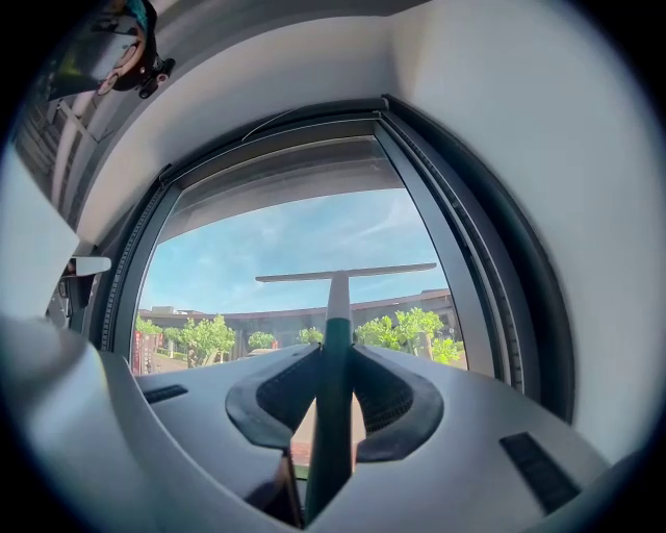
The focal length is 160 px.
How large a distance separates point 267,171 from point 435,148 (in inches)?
19.84

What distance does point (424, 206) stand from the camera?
23.7 cm

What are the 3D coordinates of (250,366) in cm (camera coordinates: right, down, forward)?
(-3.9, 4.6, 6.1)

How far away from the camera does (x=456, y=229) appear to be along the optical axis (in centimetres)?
17.2

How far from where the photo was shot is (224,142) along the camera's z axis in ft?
1.111

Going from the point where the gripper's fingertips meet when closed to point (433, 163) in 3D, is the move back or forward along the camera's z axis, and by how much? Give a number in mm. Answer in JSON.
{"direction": "forward", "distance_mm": 84}

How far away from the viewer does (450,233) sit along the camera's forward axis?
0.183 metres

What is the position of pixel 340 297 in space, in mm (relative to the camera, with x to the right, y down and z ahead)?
(5, 24, 126)

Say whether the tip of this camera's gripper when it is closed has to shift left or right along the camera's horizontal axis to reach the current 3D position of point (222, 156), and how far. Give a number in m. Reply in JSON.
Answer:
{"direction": "left", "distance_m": 0.341}

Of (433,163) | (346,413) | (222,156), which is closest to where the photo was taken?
(346,413)

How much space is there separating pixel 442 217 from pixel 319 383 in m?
0.242

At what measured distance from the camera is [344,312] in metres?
0.115

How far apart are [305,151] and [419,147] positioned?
39.1 cm

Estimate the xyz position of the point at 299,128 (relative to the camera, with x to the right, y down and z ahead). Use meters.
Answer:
(-0.096, -0.377, 0.338)

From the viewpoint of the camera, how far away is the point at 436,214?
0.206 meters

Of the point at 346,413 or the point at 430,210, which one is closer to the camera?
the point at 346,413

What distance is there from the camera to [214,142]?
13.42 inches

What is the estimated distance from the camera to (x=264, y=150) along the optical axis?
414mm

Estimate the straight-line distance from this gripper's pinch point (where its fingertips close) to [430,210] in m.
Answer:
0.244

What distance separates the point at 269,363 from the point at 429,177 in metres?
0.295

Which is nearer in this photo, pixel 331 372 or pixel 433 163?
pixel 331 372

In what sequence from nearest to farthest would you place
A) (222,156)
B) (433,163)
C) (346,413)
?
(346,413) < (433,163) < (222,156)

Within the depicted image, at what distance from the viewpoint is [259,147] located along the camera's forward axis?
1.271 ft

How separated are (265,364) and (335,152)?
1.925ft

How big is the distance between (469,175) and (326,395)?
0.283 meters

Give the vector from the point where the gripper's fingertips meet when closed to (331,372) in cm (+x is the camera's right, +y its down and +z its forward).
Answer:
(0.5, 1.3, -1.8)
